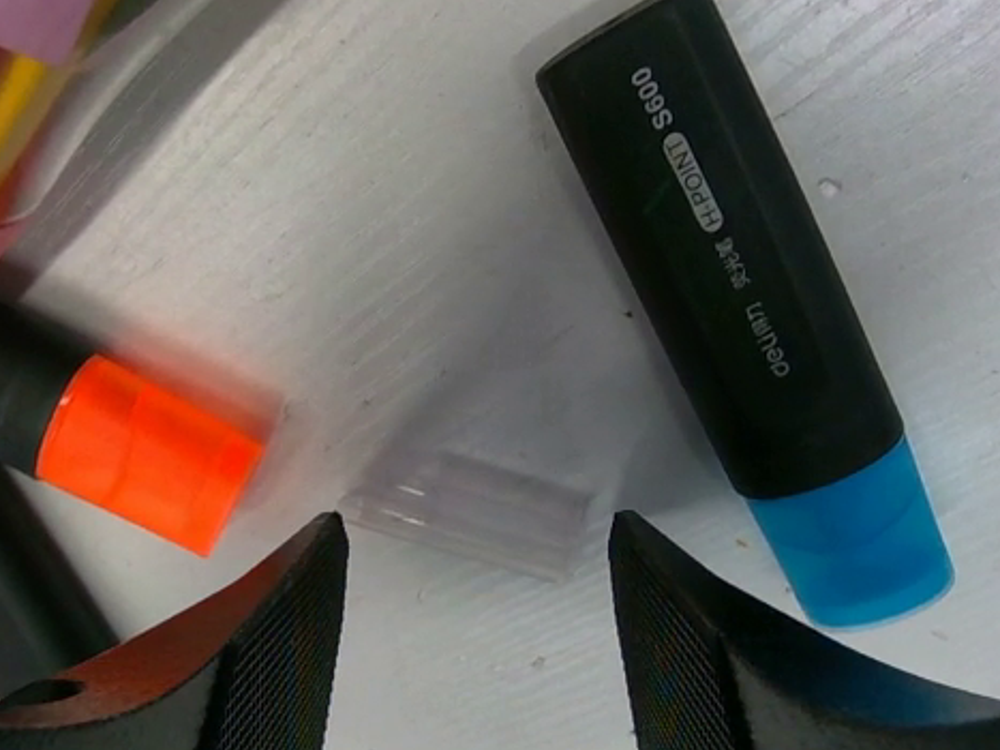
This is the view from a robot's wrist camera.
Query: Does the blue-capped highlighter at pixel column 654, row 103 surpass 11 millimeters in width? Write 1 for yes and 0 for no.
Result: 1
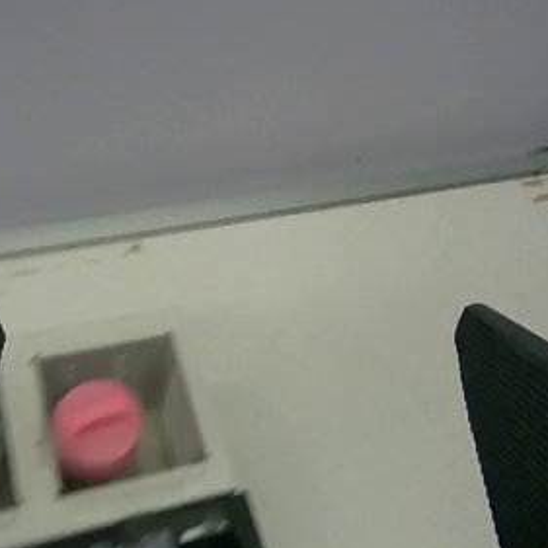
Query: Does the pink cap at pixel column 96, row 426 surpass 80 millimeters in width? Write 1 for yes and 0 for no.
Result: 0
